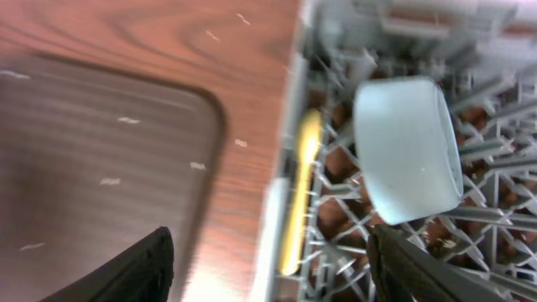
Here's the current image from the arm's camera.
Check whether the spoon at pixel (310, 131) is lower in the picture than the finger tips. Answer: No.
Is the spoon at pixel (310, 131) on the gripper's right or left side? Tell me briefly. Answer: Right, that's it.
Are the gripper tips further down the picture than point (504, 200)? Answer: Yes.
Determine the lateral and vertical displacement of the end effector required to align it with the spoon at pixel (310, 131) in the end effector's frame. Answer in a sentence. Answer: The gripper should go 4.2 cm to the right and 2.2 cm down.
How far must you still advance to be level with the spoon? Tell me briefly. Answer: About 17.6 cm.
